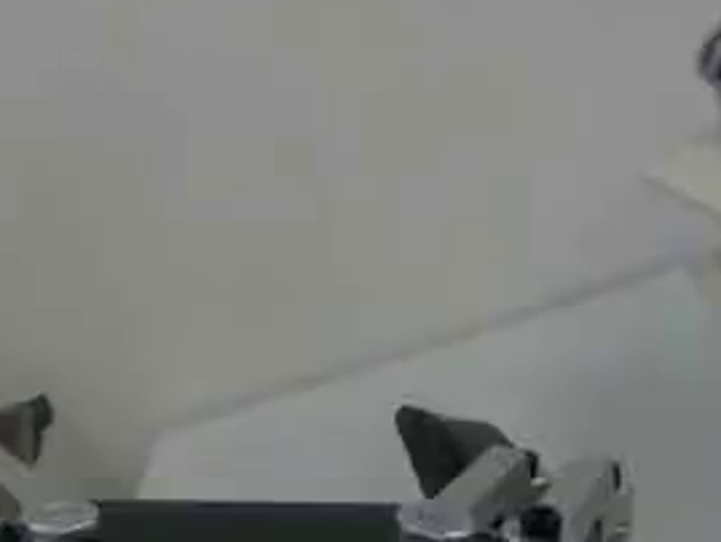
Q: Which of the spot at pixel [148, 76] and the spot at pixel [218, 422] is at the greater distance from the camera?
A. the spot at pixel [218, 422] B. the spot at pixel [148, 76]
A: A
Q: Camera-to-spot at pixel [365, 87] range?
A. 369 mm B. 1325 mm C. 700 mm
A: C
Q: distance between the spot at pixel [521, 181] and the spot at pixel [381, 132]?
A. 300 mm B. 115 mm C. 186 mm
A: B
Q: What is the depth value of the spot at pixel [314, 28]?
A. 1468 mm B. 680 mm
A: B
